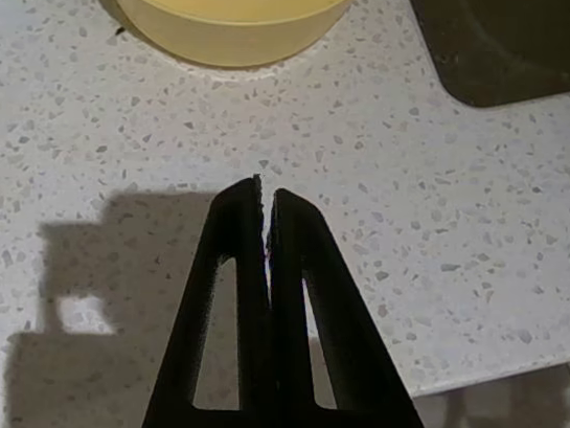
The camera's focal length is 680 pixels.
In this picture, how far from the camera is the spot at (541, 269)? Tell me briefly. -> Depth: 26.2 centimetres.
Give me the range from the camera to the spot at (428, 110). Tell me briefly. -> Approximately 28.3 centimetres.
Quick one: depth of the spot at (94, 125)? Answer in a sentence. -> Its depth is about 26.2 centimetres.
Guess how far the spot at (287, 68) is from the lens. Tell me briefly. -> Approximately 28.4 centimetres.
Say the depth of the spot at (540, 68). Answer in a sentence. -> The camera is 29.4 centimetres from the spot at (540, 68).
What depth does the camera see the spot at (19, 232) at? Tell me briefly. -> Approximately 24.1 centimetres.
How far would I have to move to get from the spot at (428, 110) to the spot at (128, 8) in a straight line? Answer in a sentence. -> They're about 12.4 centimetres apart.
